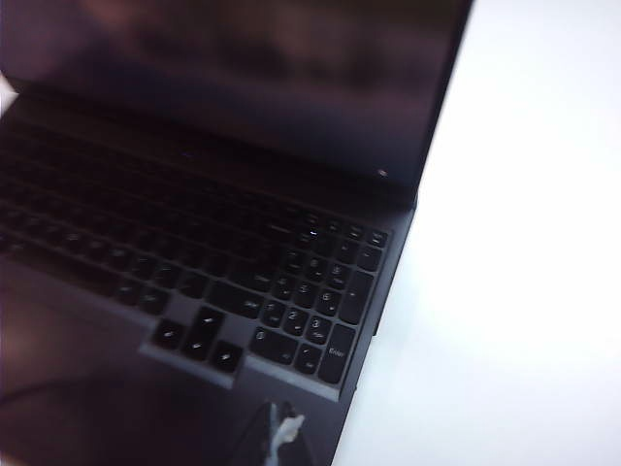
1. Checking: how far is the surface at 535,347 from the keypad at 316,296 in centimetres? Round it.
Around 14 centimeters, point to point.
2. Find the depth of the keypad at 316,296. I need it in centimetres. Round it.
Roughly 29 centimeters.
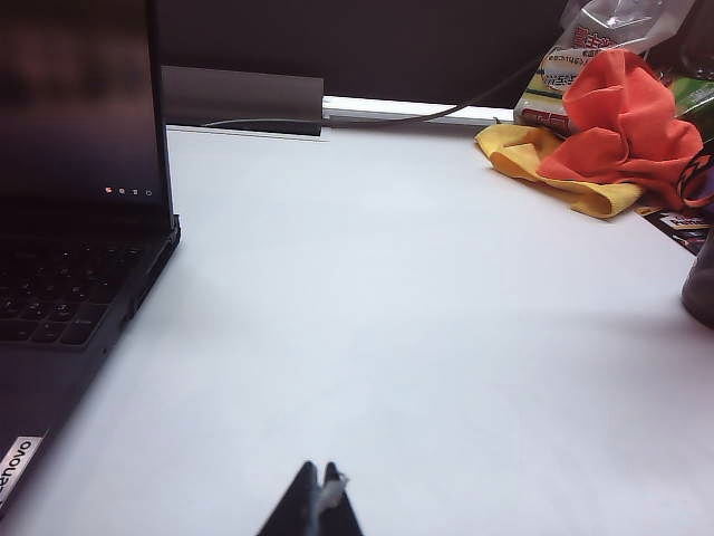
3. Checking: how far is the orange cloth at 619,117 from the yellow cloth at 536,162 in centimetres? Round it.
Around 10 centimeters, point to point.
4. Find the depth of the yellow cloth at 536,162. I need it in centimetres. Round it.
Roughly 62 centimeters.
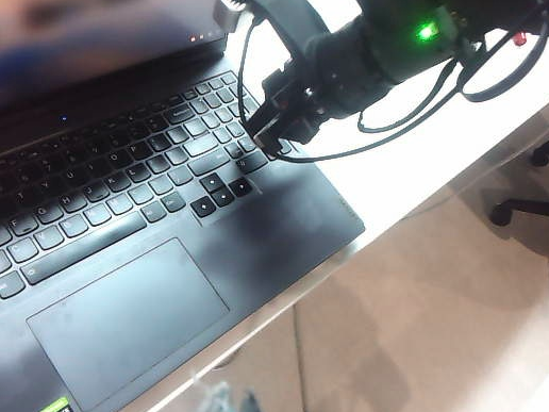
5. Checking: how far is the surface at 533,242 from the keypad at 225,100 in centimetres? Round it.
Around 145 centimeters, point to point.
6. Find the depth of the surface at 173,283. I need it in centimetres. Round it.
Roughly 37 centimeters.
